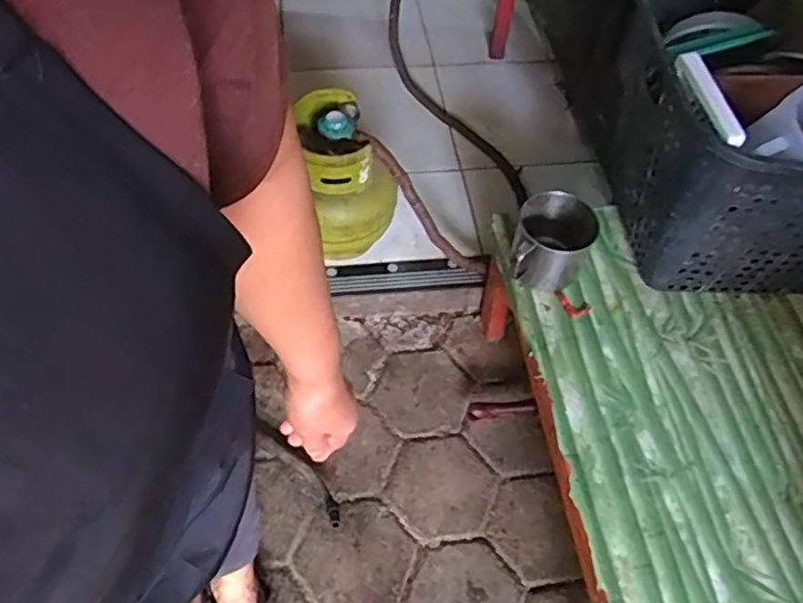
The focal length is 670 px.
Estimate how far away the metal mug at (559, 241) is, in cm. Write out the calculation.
Endpoints: (554, 190), (554, 292)
Real size ≈ 16.2 cm
Size in the image = 292 - 190 = 102 px
Depth = focal length × real size / size in the image = 670 × 16.2 / 102 = 106.4 cm
